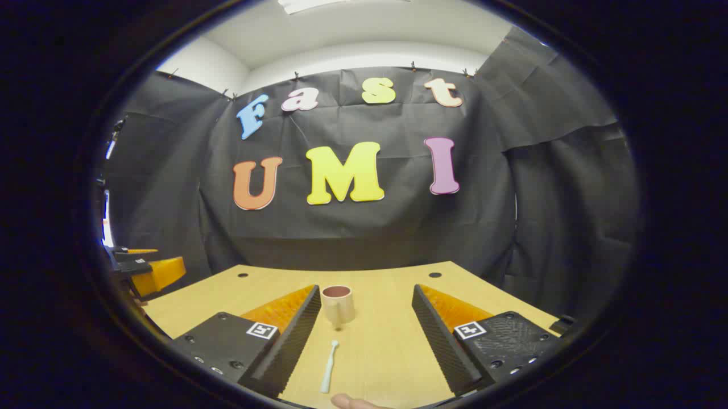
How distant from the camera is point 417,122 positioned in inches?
31.47

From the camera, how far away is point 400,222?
76.3cm

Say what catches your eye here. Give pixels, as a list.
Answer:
- toothbrush (329, 366)

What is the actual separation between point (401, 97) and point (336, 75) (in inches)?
18.05

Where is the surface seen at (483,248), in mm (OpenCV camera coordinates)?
(571, 214, 734)

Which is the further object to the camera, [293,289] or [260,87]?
[260,87]

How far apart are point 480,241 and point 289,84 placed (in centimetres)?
155.1

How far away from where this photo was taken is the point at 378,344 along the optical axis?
28.8cm

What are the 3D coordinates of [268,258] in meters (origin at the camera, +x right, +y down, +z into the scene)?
(-0.484, 0.274, 0.776)

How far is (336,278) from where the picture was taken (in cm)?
67.4

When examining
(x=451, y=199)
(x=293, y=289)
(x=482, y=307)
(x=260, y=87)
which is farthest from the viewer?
(x=260, y=87)

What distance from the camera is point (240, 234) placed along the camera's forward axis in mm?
778

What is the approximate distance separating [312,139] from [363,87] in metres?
0.481

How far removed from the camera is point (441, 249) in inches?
30.07

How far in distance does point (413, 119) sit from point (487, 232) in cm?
73.8

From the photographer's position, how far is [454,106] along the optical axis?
0.765 meters

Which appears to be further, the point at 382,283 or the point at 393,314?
the point at 382,283

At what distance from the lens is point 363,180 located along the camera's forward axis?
31.12 inches
